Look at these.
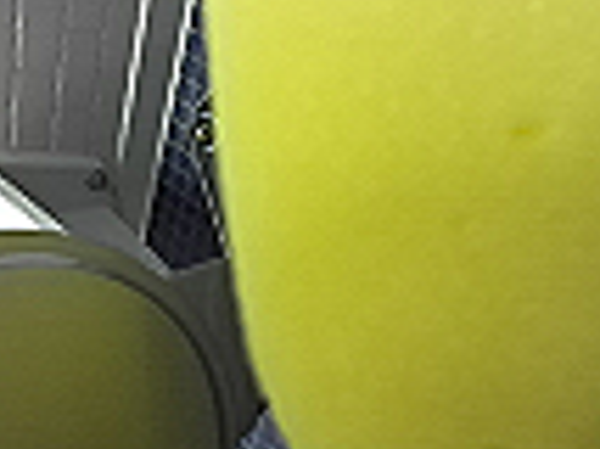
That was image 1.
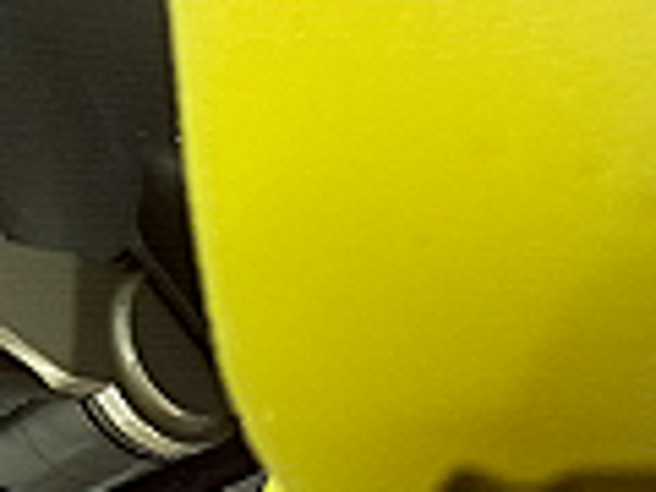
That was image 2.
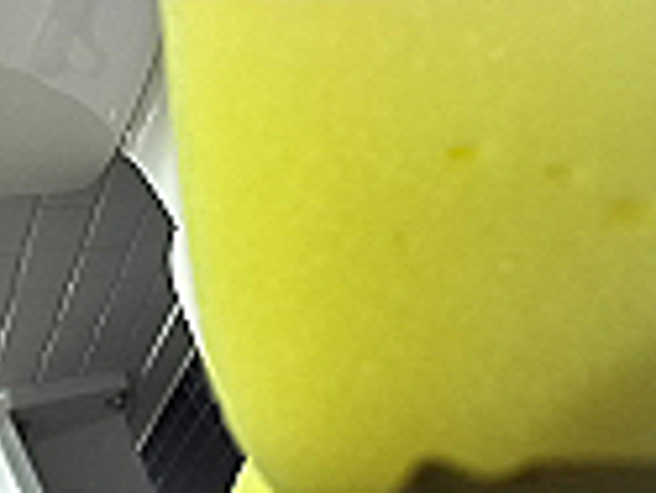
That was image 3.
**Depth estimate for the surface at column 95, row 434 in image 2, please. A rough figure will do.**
~26 centimeters

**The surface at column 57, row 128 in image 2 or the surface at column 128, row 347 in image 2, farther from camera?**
the surface at column 57, row 128 in image 2

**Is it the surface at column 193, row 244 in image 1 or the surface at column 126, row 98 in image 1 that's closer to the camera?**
the surface at column 126, row 98 in image 1

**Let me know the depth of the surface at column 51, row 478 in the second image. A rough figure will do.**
~28 centimeters

